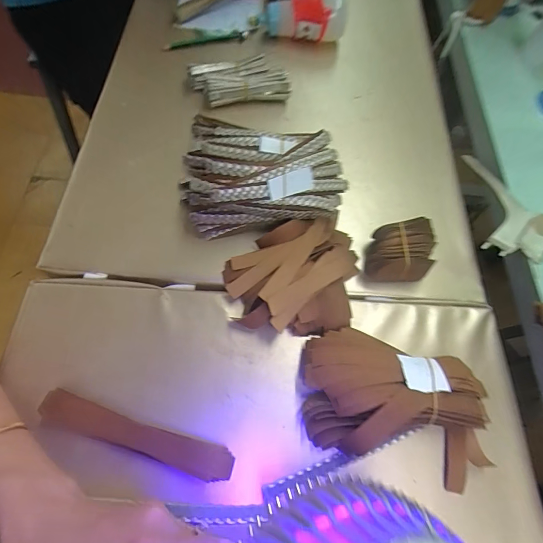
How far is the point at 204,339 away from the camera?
362mm

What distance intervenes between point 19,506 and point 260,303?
0.231 metres

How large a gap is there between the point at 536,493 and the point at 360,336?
0.236 meters

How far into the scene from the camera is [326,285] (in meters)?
0.366

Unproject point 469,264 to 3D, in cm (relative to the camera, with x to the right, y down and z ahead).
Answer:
(28.3, -0.9, 49.1)

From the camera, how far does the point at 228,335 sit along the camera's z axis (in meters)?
0.364

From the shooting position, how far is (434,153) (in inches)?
18.67

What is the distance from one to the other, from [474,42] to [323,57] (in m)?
0.250

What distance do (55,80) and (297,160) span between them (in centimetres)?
74.4

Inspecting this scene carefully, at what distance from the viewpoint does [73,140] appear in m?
0.965

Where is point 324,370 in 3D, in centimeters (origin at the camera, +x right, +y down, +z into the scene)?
(5.0, 9.4, 32.5)

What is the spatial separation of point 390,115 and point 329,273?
27.7 centimetres

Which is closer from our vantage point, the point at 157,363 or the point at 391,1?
the point at 157,363

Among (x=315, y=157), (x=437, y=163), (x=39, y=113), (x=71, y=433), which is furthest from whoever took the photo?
(x=39, y=113)

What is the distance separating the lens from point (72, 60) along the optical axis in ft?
2.387

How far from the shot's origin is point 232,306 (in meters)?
0.377

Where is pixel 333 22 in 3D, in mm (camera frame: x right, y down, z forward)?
(88, -357, 492)

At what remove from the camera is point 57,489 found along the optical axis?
0.240m

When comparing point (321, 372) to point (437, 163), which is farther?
point (437, 163)

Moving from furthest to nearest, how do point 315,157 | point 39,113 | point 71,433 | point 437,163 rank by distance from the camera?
1. point 39,113
2. point 437,163
3. point 315,157
4. point 71,433

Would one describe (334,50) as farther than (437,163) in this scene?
Yes

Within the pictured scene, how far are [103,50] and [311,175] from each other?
0.570 m

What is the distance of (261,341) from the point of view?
0.363 metres
